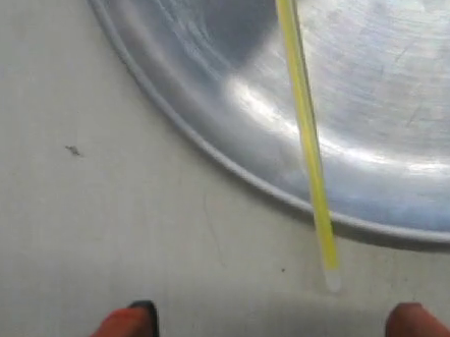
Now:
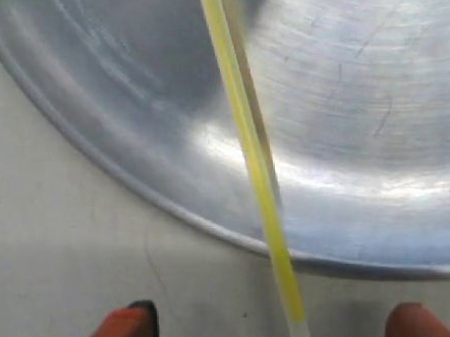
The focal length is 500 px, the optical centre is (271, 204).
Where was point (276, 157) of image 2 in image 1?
[321, 136]
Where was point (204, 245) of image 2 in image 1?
[252, 207]
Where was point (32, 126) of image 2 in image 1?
[121, 96]
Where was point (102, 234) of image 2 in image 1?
[167, 191]
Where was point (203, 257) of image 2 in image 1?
[250, 217]
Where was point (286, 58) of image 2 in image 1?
[339, 57]
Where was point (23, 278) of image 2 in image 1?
[95, 224]
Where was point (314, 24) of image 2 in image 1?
[363, 32]
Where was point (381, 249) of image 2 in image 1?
[403, 218]
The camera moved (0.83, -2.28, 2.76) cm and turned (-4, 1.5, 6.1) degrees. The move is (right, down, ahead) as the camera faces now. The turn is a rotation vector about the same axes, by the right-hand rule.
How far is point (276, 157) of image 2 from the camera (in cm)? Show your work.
In image 1: (321, 136)
Lens distortion: small
With the camera's turn undone = (321, 136) rotated by (4, -1.5, -6.1) degrees = (299, 96)
Disparity in y = 96 - 157 = -61 px
Pixels from centre = 96 - 204 = -108 px
Depth = (focal length * move down - pixels from centre * move ahead) / disparity = (500 * (-2.28) - (-108) * 2.76) / (-61) = (-1140 - (-298.08)) / (-61) = -841.92 / (-61) = 13.8 cm
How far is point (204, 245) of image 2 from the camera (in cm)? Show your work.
In image 1: (252, 207)
Lens distortion: small
With the camera's turn undone = (252, 207) rotated by (4, -1.5, -6.1) degrees = (237, 175)
Disparity in y = 175 - 245 = -70 px
Pixels from centre = 175 - 204 = -29 px
Depth = (focal length * move down - pixels from centre * move ahead) / disparity = (500 * (-2.28) - (-29) * 2.76) / (-70) = (-1140 - (-80.04)) / (-70) = -1059.96 / (-70) = 15.1 cm
